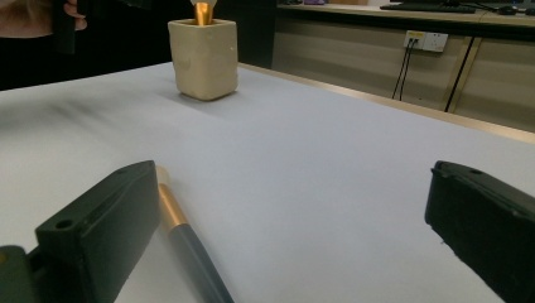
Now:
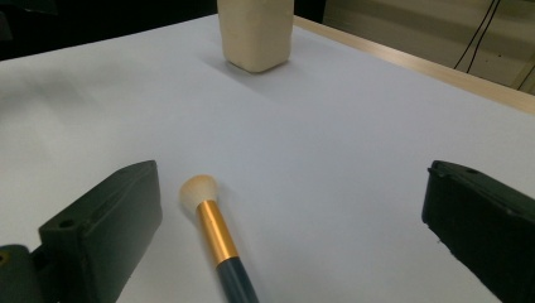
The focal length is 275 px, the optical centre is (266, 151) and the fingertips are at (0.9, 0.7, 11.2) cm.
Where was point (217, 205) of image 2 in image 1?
[170, 189]
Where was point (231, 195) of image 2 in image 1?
[187, 189]
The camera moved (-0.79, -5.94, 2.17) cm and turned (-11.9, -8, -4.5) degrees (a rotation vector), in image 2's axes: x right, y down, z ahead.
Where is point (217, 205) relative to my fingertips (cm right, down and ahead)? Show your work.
Match in image 1: (170, 189)
Lens distortion: small
Corrected for the turn = (170, 189) rotated by (11.9, 8, 4.5) degrees = (211, 125)
Parallax in y = 125 - 205 = -80 px
Pixels from centre = 125 - 151 = -26 px
Depth = (focal length × move down - pixels from centre × move ahead) / parallax = (275 × (-5.94) - (-26) × 2.17) / (-80) = (-1633.5 - (-56.42)) / (-80) = -1577.08 / (-80) = 19.7 cm
Right of the camera = (x - centre x) × depth / focal length = (217 - 266) × 19.7 / 275 = -3.5 cm
Down from the camera = (y - centre y) × depth / focal length = (205 - 151) × 19.7 / 275 = 3.9 cm
From the fingertips = (right, down, depth) - fingertips = (-3.5, 3.9, 19.7) - (0.9, 0.7, 11.2) = (-4.4, 3.2, 8.5) cm
Is that point where the fingertips would close? no
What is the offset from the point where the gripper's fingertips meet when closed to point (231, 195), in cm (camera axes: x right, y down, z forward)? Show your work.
Match in image 1: (187, 189)
Lens distortion: small
Corrected for the turn = (187, 189) rotated by (11.9, 8, 4.5) degrees = (227, 127)
Parallax in y = 127 - 195 = -68 px
Pixels from centre = 127 - 151 = -24 px
Depth = (focal length × move down - pixels from centre × move ahead) / parallax = (275 × (-5.94) - (-24) × 2.17) / (-68) = (-1633.5 - (-52.08)) / (-68) = -1581.42 / (-68) = 23.3 cm
Right of the camera = (x - centre x) × depth / focal length = (231 - 266) × 23.3 / 275 = -3.0 cm
Down from the camera = (y - centre y) × depth / focal length = (195 - 151) × 23.3 / 275 = 3.7 cm
From the fingertips = (right, down, depth) - fingertips = (-3.0, 3.7, 23.3) - (0.9, 0.7, 11.2) = (-3.9, 3.0, 12.1) cm
Is that point where the fingertips would close? no
